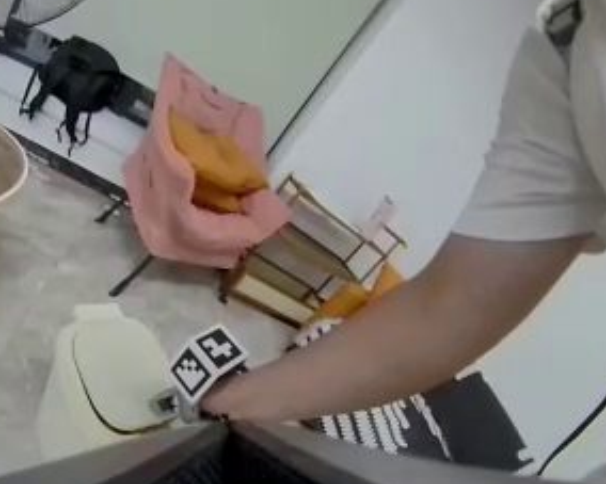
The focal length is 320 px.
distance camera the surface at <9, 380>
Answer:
About 0.58 m.
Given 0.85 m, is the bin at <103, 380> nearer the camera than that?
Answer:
Yes.
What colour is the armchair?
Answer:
Pink
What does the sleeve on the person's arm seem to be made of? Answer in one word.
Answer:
Fabric
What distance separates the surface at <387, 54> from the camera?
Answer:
About 1.65 m.
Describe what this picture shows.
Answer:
A tilted view of a room shows a person's arm reaching down near a cream-coloured container, with black-and-white square markers at the wrist, and a pink chair with an orange cushion, a low shelf and a black backpack behind.
